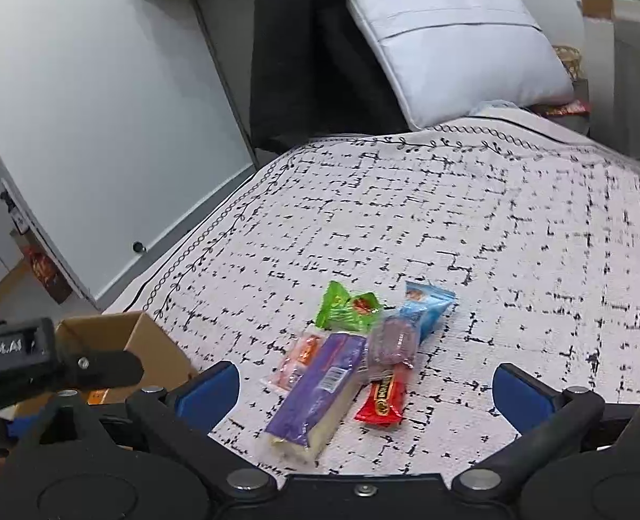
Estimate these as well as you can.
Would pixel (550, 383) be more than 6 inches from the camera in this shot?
Yes

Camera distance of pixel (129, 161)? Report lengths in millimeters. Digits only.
1310

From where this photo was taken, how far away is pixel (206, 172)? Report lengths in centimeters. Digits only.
158.1

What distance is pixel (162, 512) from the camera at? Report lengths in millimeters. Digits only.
46

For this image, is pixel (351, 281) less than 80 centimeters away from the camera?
Yes

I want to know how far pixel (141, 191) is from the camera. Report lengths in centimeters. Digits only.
138.0

